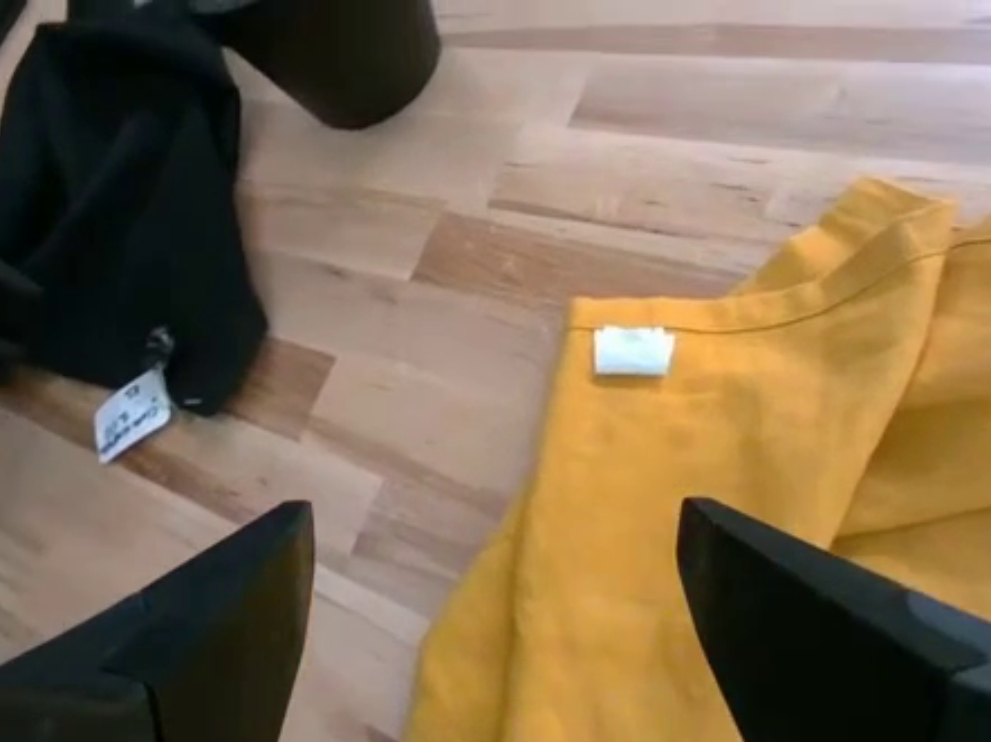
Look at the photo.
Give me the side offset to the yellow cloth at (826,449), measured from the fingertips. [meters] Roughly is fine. Maybe 0.11 m right.
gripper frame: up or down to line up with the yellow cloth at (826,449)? Shift down.
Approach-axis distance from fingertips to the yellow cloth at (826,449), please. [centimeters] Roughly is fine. 11 cm forward.
